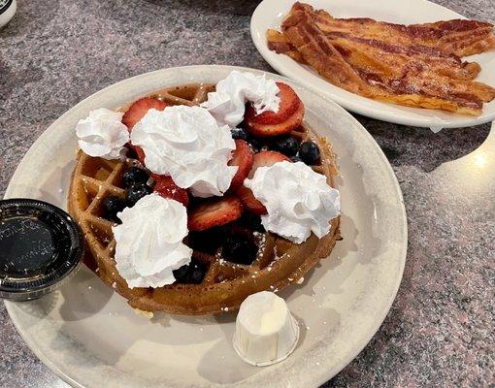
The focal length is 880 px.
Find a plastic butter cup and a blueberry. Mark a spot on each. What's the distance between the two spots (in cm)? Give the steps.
Plastic butter cup: at (265, 330), depth: about 50.4 cm
Blueberry: at (240, 249), depth: about 54.2 cm
Offset in the image plane: about 4.6 cm
Depth offset = 54.2 - 50.4 = 3.8 cm
Total distance = sqrt(offset in the image plane^2 + depth offset^2) = sqrt(4.6^2 + 3.8^2) = 6.0 cm
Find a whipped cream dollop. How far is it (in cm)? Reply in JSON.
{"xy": [187, 148], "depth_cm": 53.4}
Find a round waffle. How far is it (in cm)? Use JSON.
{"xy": [219, 270], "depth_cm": 53.2}
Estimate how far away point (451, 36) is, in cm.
74.1
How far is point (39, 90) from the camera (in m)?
0.713
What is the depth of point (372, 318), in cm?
53.2
